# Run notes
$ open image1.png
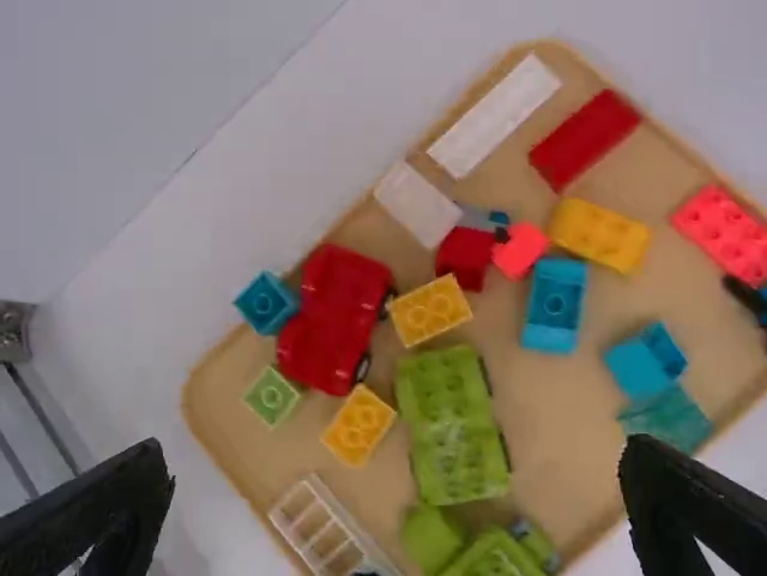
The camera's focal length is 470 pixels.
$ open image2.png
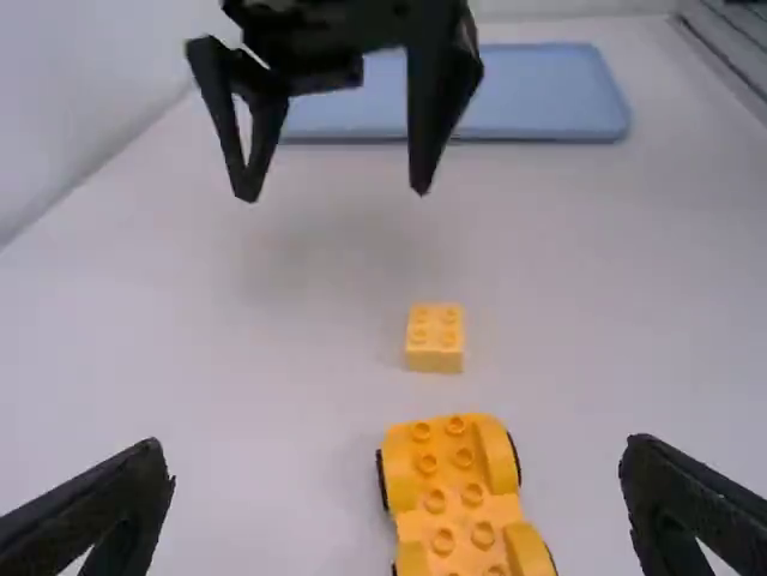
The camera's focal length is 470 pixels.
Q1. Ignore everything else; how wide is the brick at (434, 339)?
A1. 1.3 inches

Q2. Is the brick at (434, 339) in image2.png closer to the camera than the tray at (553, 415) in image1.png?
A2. Yes

